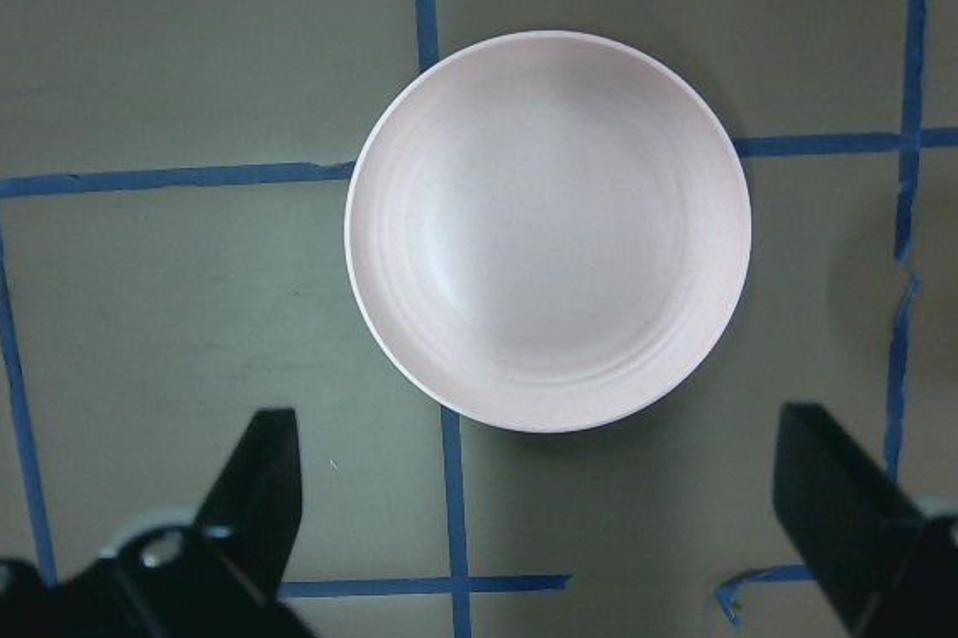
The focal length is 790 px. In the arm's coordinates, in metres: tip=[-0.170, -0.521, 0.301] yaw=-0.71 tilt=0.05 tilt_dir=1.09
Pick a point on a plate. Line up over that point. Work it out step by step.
Plate: pixel (550, 209)
Where the gripper would land: (517, 234)
Error right in the picture ≈ 0.017 m
Error up in the picture ≈ 0.014 m
Picture right, in the arm's axes = (cos(yaw), sin(yaw)) = (cos(-0.71), sin(-0.71)) = (0.758, -0.652)
Picture up, in the arm's axes = (-sin(yaw), cos(yaw)) = (0.652, 0.758)
Move = error right × picture right + error up × picture up = 0.017 × (0.758, -0.652) + 0.014 × (0.652, 0.758) = (0.022, 0.000) m
Target = tip + move = (-0.170, -0.521) + (0.022, 0.000) = (-0.148, -0.521) m
Length of the move = √(0.022² + 0.000²) = 0.022 m
Already lined up (within 0.02 m)? 0.022 ≥ 0.02, so no
